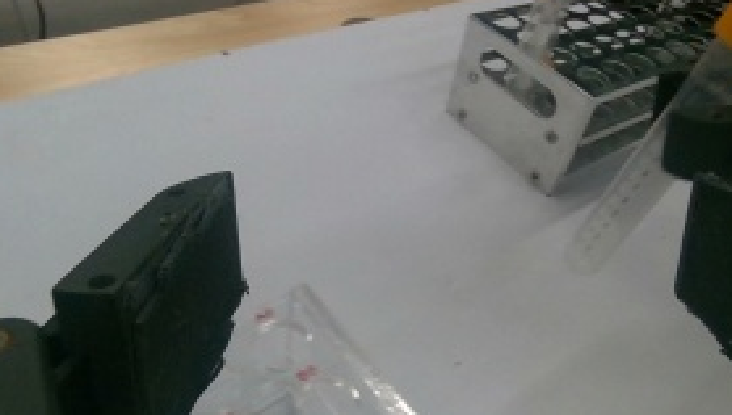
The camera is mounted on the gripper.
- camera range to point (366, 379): 166 millimetres
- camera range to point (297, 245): 295 millimetres
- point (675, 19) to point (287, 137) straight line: 286 millimetres
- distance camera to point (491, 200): 337 millimetres
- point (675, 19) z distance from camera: 390 millimetres
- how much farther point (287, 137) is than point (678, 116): 204 millimetres
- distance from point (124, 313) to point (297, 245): 229 millimetres
